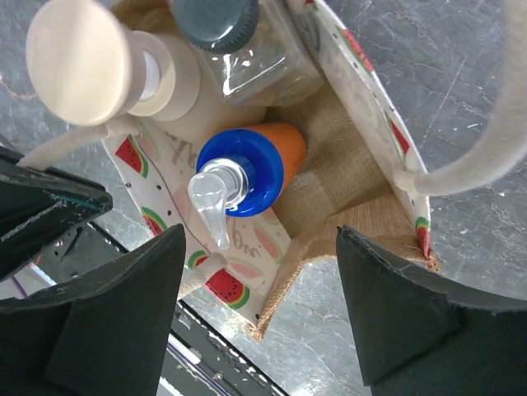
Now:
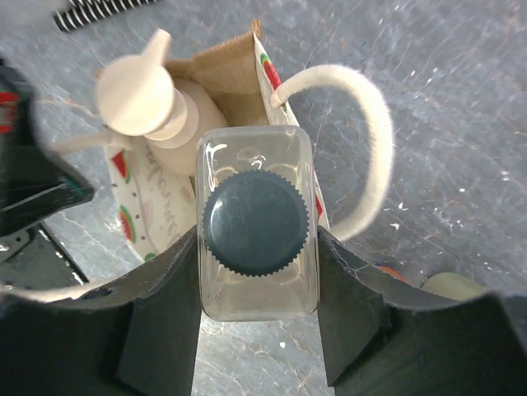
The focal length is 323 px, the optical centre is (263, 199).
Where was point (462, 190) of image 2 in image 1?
out of view
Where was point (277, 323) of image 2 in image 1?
hidden
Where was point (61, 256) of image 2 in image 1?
[110, 243]
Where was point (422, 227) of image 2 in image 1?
out of view
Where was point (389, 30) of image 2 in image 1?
out of view
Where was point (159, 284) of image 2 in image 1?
on the gripper
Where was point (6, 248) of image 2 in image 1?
[60, 243]
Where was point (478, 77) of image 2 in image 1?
out of view
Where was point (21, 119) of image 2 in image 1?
moved
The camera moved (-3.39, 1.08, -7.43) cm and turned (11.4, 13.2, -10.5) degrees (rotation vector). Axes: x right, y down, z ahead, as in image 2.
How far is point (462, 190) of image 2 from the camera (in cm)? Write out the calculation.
Same point in image 1: out of view, so can't triangulate
Depth by eye ≈ 38.4 cm
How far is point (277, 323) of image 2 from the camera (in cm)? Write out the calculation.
Same point in image 1: hidden, so can't triangulate
Depth by eye ≈ 40.0 cm
